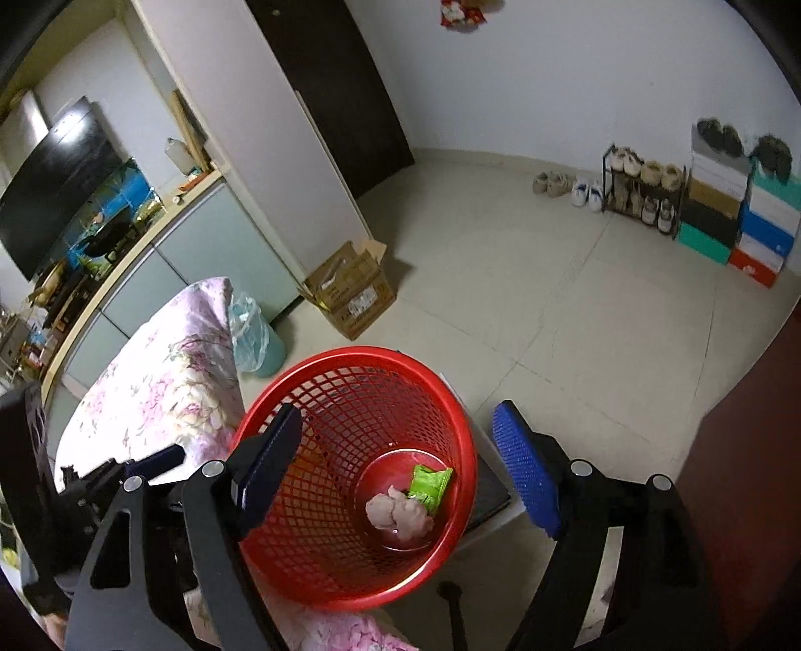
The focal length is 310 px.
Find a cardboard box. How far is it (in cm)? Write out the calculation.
Pixel: (349, 288)
Edge pixels: (324, 315), (382, 258)
Size in pixels = √((382 − 324)² + (315 − 258)²) = 81 px
Physical size ≈ 29.9 cm
Distance = focal length × physical size / size in pixels = 310 × 29.9 / 81 = 114.4 cm
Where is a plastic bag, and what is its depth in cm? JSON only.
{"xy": [249, 326], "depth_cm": 108.8}
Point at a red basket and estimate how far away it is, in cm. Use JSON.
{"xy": [379, 414], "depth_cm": 31.1}
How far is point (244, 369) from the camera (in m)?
1.153
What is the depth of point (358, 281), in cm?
110.8
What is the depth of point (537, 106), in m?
1.205
